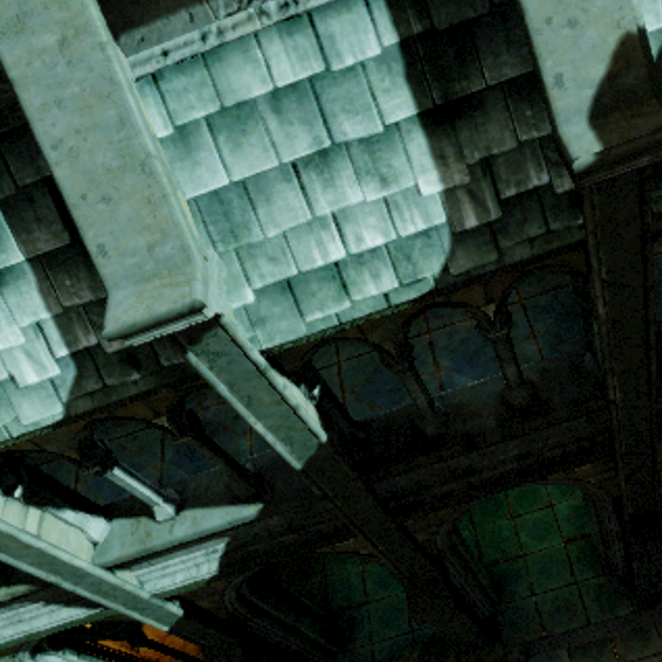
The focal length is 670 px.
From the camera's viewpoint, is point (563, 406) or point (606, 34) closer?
point (606, 34)

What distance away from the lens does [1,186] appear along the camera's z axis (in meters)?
5.72

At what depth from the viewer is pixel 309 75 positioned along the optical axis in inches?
202

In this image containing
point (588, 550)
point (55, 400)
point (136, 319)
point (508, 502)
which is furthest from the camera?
point (508, 502)

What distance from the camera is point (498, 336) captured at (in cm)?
609

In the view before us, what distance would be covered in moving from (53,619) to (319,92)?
7.27 meters

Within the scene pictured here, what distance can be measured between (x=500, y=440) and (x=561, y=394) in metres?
0.81

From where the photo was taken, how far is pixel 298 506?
753cm

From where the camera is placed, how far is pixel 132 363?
5.74 m

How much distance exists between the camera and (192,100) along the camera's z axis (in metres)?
5.32

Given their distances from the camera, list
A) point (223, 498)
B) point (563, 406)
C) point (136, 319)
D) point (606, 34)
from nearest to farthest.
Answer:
point (606, 34)
point (136, 319)
point (563, 406)
point (223, 498)

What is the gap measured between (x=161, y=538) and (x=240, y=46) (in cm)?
515

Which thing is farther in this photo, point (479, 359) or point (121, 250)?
point (479, 359)

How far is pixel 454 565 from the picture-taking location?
9.65m

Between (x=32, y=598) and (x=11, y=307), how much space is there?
458cm

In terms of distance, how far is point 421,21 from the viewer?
4919mm

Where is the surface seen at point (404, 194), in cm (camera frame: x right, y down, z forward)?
(60, -99, 511)

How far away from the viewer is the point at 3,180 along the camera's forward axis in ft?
18.7

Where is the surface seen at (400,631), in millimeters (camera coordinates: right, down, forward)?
(1338, 5685, 11948)

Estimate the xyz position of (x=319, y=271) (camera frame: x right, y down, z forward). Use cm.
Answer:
(-3, -43, 533)

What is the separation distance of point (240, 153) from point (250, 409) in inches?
82.1

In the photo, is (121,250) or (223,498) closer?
(121,250)

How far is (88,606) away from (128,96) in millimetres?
6491
